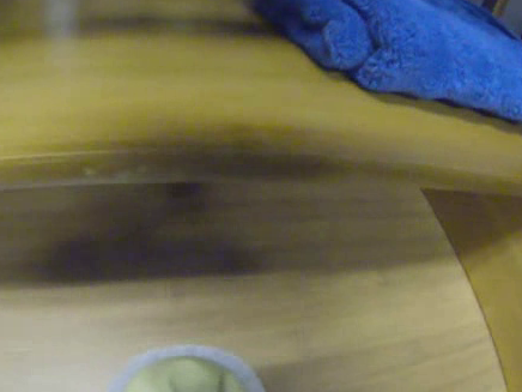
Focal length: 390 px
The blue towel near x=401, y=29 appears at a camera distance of 0.141 m.
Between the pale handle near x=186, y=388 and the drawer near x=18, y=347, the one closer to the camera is the pale handle.
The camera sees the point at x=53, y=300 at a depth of 0.182 m.
